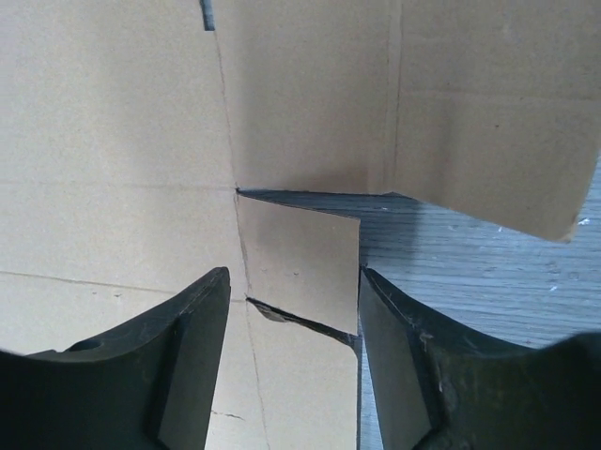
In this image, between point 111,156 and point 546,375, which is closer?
point 546,375

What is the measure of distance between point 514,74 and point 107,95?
149mm

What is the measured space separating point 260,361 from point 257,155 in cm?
11.6

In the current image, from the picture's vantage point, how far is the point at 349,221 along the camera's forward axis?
14.7 centimetres

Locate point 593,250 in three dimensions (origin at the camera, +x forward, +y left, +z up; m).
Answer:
(0.130, -0.106, -0.008)

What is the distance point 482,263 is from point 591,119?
6.1 centimetres

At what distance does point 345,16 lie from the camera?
11.7cm

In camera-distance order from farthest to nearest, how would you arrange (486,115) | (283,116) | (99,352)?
1. (283,116)
2. (486,115)
3. (99,352)

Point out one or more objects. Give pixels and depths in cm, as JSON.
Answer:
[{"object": "sheet", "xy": [114, 140], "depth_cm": 16.1}]

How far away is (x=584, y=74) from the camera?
0.10 metres

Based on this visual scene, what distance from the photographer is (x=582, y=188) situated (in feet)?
0.37

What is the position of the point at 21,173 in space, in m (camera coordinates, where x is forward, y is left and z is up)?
(0.185, 0.139, 0.028)

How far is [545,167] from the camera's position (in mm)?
113

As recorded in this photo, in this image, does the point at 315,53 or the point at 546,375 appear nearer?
the point at 546,375

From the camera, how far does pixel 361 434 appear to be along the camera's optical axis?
210 millimetres

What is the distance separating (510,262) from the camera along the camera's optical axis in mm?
140

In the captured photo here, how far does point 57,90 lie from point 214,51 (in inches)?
3.04

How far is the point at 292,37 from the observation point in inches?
4.87
